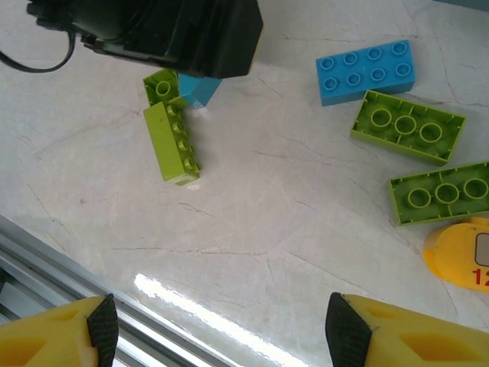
Compare the aluminium rail at pixel (29, 233) and the long lime brick at pixel (171, 142): which one is closer to the gripper's fingertips? Format: JSON
Answer:
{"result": "long lime brick"}
If the gripper were moved to the right, would it end up farther from the small lime brick at pixel (162, 87)? Format: JSON
Answer:
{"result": true}
Hey, in this wrist-cam shot, is the blue eight-stud brick at pixel (365, 71) down or up from the long lime brick at pixel (171, 142)? Format: JSON
Answer:
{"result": "up"}
In this wrist photo, which way must the blue eight-stud brick at pixel (365, 71) be shifted sideways to sit at the horizontal centre? Format: JSON
Answer:
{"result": "left"}
Tell me whether the small lime brick at pixel (162, 87) needs to go down or up in the image to reach the aluminium rail at pixel (29, 233). Format: JSON
Answer:
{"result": "down"}
